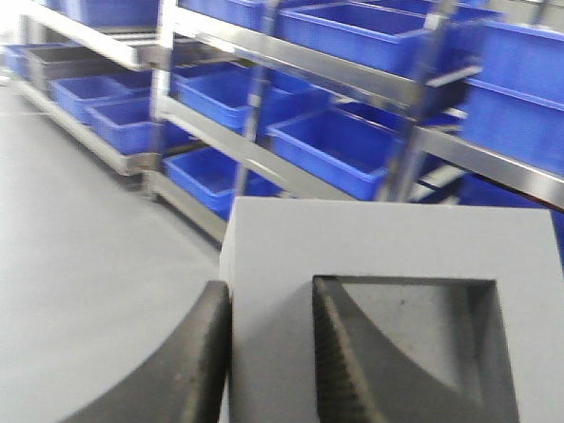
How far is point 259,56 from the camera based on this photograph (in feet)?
5.65

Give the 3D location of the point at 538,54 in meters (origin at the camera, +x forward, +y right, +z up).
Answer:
(1.135, 0.615, 0.377)

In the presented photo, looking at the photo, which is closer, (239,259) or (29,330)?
(239,259)

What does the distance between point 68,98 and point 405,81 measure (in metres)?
2.10

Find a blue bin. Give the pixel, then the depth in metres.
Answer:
(320, 160), 1.599 metres

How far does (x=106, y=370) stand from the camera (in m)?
1.45

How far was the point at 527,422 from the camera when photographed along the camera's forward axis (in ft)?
0.40

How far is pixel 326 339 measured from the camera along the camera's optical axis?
101 millimetres

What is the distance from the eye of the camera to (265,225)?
118 millimetres

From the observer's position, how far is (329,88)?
1507mm

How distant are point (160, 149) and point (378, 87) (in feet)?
4.44

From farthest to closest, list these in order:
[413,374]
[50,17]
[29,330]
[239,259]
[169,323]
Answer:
[50,17] → [169,323] → [29,330] → [239,259] → [413,374]

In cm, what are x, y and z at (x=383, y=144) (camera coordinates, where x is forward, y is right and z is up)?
(174.6, 37.8, 24.7)

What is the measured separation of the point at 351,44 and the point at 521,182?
2.047 ft

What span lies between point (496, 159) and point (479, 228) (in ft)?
3.81

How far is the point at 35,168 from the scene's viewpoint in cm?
254.3

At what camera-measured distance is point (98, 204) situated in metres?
2.34

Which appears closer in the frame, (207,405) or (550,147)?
(207,405)
